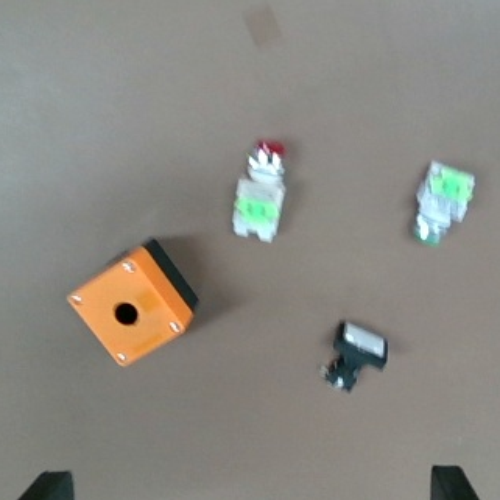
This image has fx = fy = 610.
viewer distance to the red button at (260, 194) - 0.510 m
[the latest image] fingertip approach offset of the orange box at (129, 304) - 0.360 m
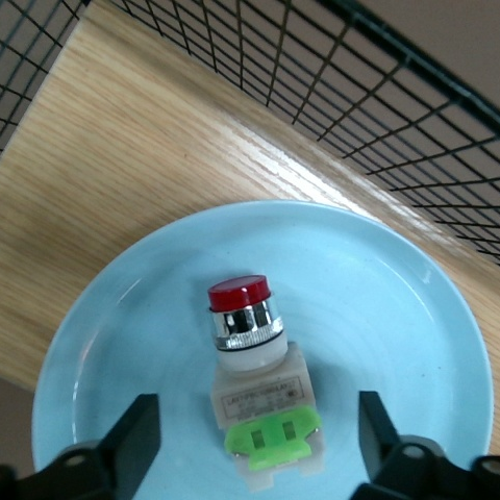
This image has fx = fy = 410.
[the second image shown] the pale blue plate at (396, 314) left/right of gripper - Right
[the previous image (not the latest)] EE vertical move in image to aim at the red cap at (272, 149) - Up
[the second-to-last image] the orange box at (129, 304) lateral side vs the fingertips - Left
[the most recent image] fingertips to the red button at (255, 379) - 0.020 m
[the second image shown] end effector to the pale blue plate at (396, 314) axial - 0.020 m
